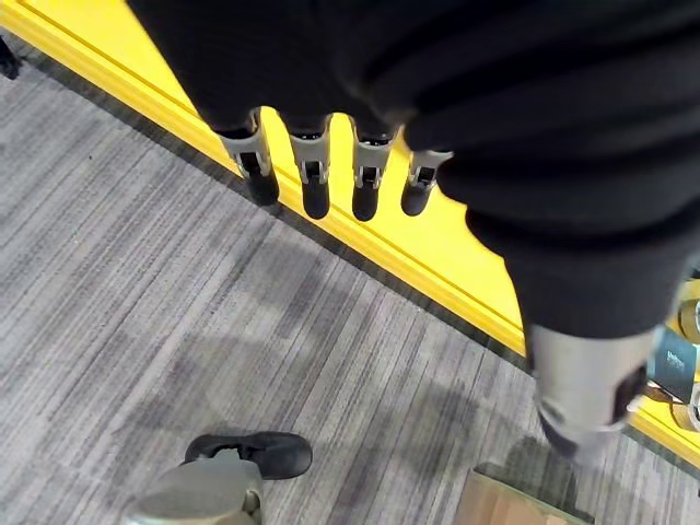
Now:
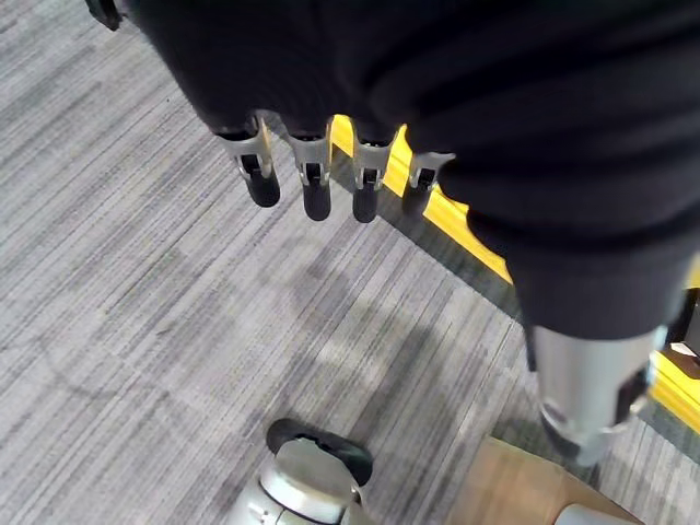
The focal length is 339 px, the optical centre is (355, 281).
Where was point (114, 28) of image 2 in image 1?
[13, 77]
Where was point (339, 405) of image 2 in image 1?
[323, 470]
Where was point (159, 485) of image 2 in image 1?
out of view
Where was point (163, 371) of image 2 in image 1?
[125, 473]
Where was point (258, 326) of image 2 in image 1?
[227, 403]
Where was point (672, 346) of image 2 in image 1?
hidden
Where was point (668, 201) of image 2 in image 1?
on the gripper
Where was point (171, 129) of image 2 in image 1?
[97, 192]
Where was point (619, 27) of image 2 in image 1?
on the gripper
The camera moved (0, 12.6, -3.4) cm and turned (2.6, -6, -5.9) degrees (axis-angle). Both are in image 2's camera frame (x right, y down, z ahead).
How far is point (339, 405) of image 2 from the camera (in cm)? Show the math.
In image 1: (323, 470)
Lens distortion: small
Without the rotation = (323, 470) rotated by (-2.6, 6, 5.9) degrees = (338, 487)
Shift in y = 487 - 405 = 82 px
Pixels from centre = 487 - 281 = 206 px
Depth = (focal length * move down - pixels from centre * move ahead) / shift = (339 * 12.6 - 206 * (-3.4)) / 82 = (4271.4 - (-700.4)) / 82 = 4971.8 / 82 = 60.6 cm
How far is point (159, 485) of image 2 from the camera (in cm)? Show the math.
In image 1: out of view, so can't triangulate
Depth: about 51.6 cm
